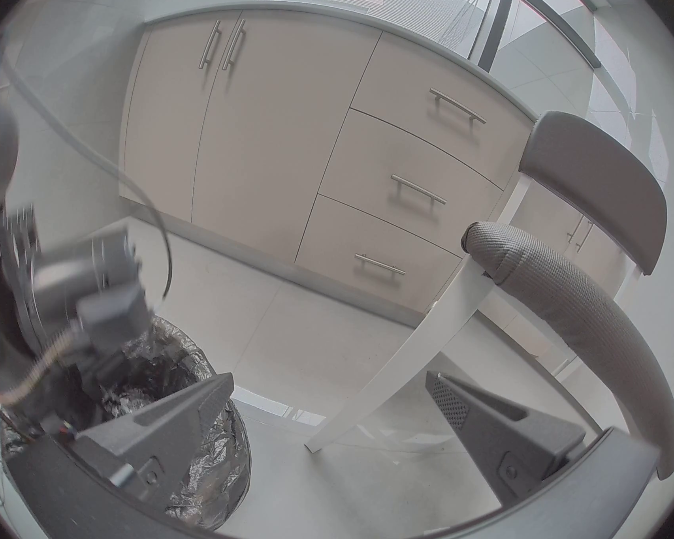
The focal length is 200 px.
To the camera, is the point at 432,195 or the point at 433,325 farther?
the point at 432,195

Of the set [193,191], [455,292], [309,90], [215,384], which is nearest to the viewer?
[215,384]

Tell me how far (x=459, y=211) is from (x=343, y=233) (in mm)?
318

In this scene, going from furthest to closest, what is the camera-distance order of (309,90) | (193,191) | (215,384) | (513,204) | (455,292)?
(193,191) → (309,90) → (513,204) → (455,292) → (215,384)

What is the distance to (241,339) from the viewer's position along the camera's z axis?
0.45 metres

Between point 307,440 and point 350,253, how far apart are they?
0.46m

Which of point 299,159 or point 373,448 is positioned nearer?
point 373,448

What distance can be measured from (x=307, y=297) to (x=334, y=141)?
1.552 ft

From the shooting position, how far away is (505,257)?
9.3 cm

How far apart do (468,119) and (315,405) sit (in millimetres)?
743

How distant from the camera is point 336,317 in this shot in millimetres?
652

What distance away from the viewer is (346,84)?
37.1 centimetres

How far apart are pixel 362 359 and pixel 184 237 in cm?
77.3

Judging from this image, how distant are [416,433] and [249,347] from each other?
0.46 metres

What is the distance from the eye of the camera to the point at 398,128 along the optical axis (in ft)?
1.34

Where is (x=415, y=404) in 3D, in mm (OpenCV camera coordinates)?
(212, 360, 467)

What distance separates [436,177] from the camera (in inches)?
17.80

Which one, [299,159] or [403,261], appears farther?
[403,261]

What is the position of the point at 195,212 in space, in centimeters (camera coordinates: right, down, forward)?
(-44.8, -18.4, 55.5)

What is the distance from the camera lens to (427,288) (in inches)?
23.79

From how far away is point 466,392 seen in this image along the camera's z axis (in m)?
0.06

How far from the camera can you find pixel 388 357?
1.935ft

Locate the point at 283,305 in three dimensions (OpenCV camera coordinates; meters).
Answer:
(-0.162, 0.108, 0.606)
